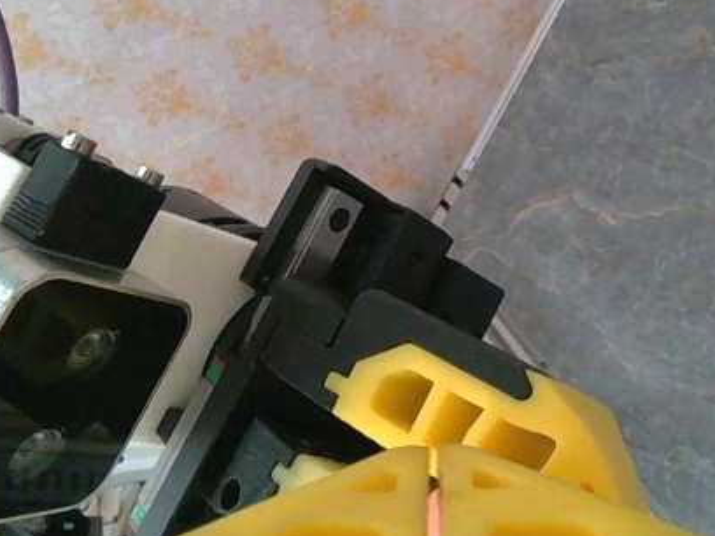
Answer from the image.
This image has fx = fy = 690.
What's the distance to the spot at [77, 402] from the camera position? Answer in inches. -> 4.7 in
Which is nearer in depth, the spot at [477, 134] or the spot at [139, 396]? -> the spot at [139, 396]
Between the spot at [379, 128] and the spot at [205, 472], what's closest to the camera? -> the spot at [205, 472]
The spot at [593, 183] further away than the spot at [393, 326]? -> yes
